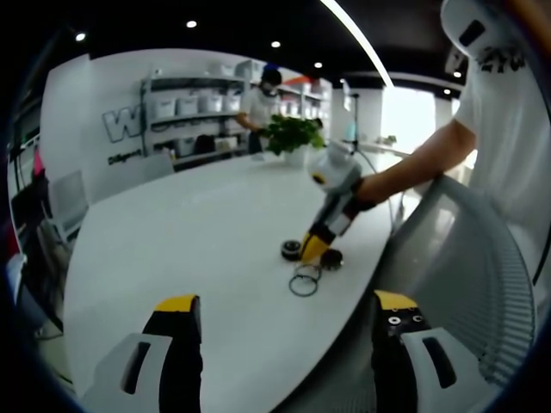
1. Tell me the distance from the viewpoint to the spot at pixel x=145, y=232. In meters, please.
It's 0.399 meters away.
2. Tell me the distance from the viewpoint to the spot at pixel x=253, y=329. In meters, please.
It's 0.197 meters away.
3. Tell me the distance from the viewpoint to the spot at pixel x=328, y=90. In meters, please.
It's 4.246 meters away.
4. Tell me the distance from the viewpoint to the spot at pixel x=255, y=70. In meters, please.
It's 2.271 meters away.
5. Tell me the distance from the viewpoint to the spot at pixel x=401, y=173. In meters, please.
It's 0.272 meters away.
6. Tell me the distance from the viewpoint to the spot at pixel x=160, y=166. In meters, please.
It's 1.107 meters away.
